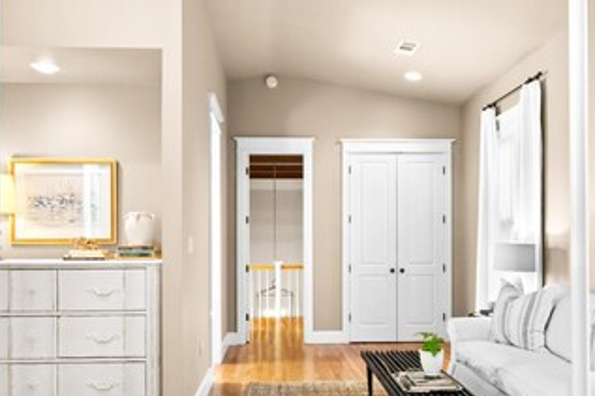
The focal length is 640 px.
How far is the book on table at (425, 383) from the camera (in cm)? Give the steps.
Opposite edges: (396, 382), (458, 382)
Actual size: about 31.0 cm
Size in the image = 458 - 396 = 62 px
Depth = focal length * actual size / size in the image = 640 * 31.0 / 62 = 320.0 cm
